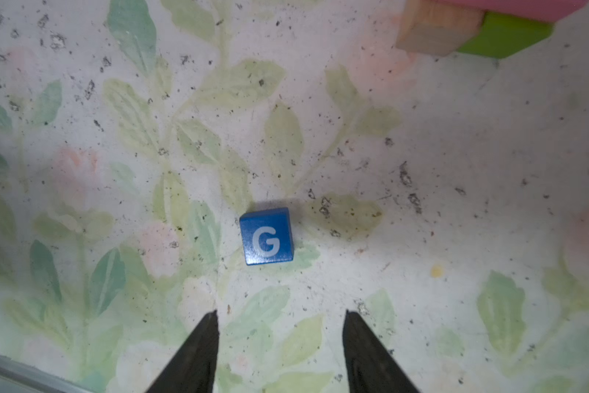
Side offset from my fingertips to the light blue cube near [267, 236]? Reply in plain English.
Looks like 0.3 inches to the left.
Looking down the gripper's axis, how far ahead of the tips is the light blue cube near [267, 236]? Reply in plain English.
2.4 inches forward.
